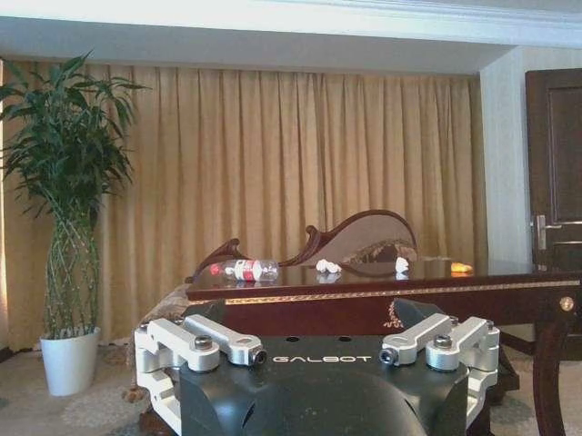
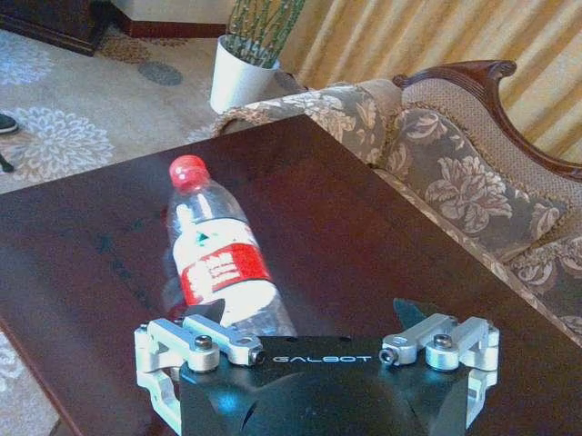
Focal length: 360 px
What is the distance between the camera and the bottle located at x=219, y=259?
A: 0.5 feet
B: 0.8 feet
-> B
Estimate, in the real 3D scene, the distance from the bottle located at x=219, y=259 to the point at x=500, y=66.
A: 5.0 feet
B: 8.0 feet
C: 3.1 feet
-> A
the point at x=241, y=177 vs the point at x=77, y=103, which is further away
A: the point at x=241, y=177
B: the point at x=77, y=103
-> B
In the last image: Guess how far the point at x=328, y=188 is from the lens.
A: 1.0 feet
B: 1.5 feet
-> B
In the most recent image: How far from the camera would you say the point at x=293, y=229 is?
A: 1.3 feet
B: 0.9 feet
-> A
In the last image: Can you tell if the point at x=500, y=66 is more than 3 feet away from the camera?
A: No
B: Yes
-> B
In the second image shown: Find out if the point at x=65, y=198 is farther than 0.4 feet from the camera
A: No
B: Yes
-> B
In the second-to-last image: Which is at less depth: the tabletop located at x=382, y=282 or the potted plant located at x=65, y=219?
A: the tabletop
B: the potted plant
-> A
